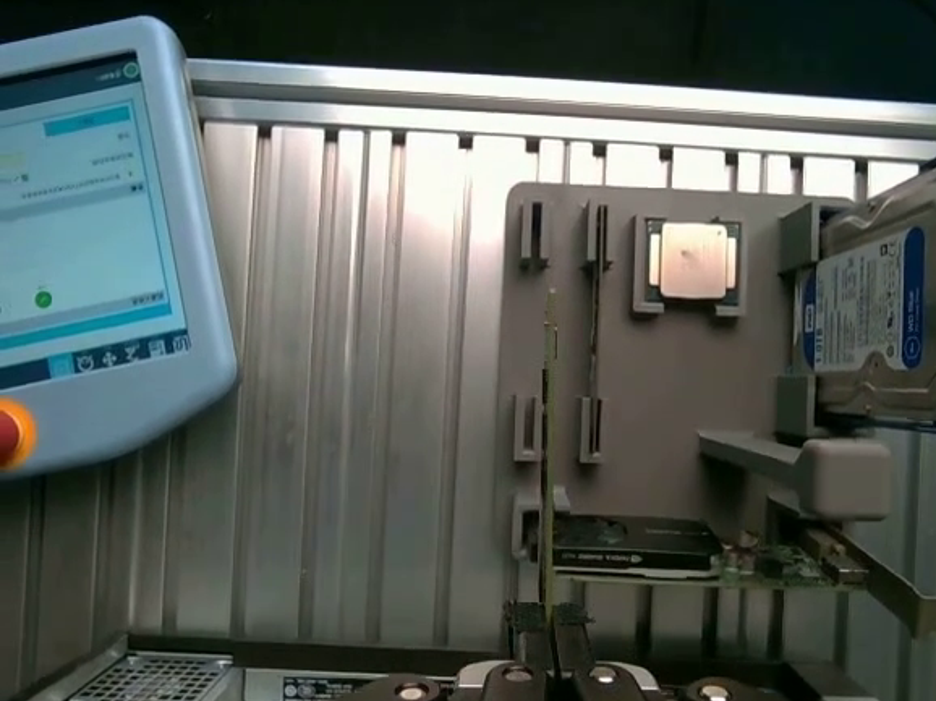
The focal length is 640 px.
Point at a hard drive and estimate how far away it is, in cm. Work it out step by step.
Position in the image: (915, 327)
Endpoints: (914, 178), (914, 423)
Size in pixels = 423 − 178 = 245 px
Real size ≈ 10.4 cm
Depth = focal length × real size / size in pixels = 640 × 10.4 / 245 = 27.2 cm
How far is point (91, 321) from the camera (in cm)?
33.3
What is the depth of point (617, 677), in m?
0.107
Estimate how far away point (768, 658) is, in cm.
37.3
